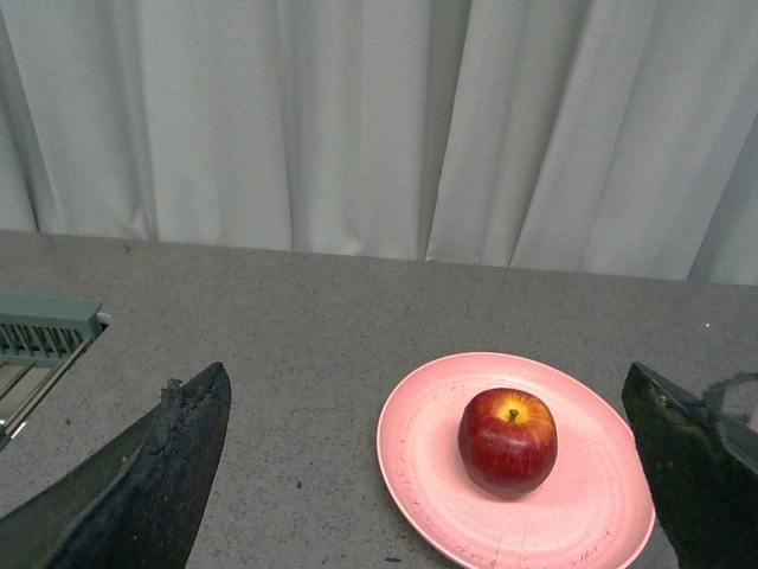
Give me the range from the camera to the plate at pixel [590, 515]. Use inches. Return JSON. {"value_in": 14.7}
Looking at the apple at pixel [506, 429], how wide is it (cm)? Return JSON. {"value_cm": 7.4}
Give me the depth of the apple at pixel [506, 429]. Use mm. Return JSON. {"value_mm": 354}
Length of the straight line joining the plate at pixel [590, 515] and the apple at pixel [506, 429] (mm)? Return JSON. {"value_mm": 105}
